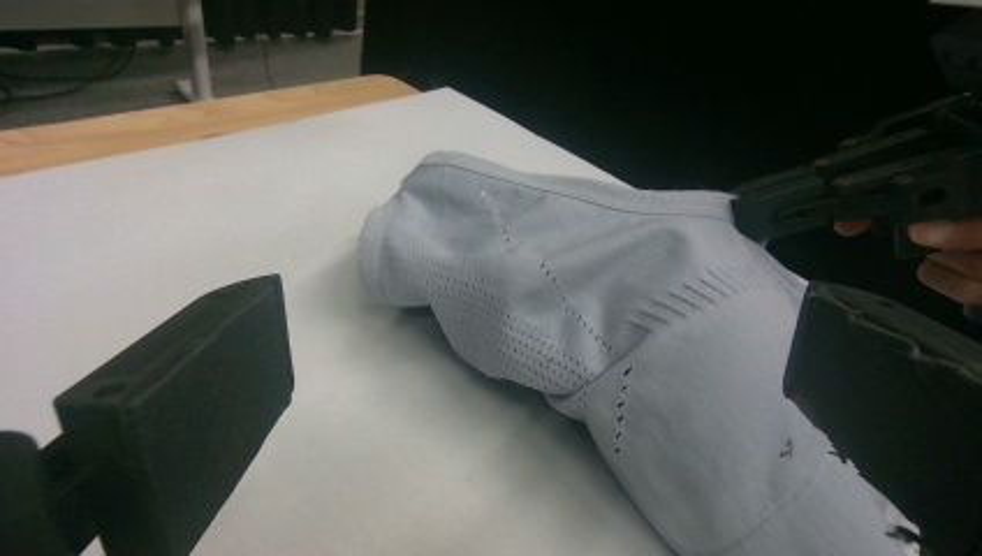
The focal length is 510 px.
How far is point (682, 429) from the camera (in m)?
0.200
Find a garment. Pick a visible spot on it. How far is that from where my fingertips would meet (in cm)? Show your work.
Where the fingertips would meet: pixel (534, 312), depth ≈ 11.4 cm
Garment: pixel (607, 300), depth ≈ 22.6 cm
Ahead = object depth − fingertip depth = 22.6 − 11.4 = 11.2 cm
Right of the fingertips ≈ 4.3 cm
Down from the fingertips ≈ 0.2 cm
Total distance = √(ahead² + right² + down²) = √(11.2² + 4.3² + 0.2²) = 12.0 cm
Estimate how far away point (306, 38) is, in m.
2.328
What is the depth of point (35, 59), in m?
1.616
